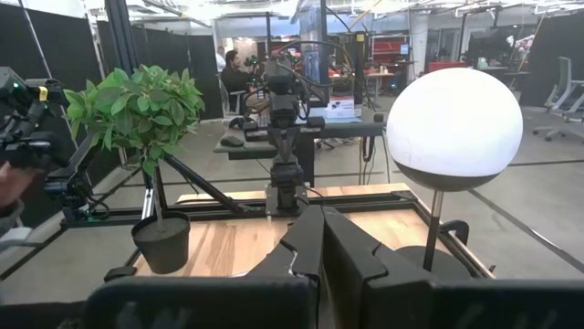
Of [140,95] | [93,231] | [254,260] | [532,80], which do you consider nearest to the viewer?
[140,95]

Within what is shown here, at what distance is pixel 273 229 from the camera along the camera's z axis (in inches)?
30.76

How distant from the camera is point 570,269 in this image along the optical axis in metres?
1.81

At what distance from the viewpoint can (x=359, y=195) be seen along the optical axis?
91.8cm

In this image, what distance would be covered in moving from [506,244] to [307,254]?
8.297ft

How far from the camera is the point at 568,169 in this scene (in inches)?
122.87

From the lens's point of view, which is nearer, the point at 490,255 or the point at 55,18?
the point at 490,255

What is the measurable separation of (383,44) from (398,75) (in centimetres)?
48.9

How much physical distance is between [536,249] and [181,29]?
433.6 centimetres

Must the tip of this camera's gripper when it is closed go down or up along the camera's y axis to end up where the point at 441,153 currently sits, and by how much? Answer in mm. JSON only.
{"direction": "up", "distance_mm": 37}

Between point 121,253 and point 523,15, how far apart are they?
5.23 m

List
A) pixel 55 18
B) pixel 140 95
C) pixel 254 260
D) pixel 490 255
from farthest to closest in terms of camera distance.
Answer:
pixel 55 18, pixel 490 255, pixel 254 260, pixel 140 95

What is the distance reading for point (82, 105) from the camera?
1.535ft

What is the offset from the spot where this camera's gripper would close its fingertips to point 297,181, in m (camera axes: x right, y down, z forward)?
(-0.001, 0.024, 0.706)

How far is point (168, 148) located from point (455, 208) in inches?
102.53

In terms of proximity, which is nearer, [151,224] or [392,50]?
[151,224]

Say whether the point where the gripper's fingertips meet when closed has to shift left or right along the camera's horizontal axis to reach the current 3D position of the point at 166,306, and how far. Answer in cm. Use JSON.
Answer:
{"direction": "left", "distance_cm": 2.6}

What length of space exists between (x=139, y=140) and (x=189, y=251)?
32.4 cm

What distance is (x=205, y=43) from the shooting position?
13.292 feet

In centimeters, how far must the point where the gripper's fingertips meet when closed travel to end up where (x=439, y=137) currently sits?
37.8

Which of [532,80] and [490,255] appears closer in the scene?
[490,255]

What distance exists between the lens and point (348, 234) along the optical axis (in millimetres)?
81

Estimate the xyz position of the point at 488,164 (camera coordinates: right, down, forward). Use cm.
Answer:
(27.5, -0.1, 41.4)

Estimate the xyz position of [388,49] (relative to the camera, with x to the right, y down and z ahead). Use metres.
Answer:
(1.329, -1.626, 4.148)

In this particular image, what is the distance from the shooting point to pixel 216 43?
4.09m

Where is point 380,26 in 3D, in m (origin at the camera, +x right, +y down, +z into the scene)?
(1.196, -1.931, 4.083)

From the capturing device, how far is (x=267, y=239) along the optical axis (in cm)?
73.8
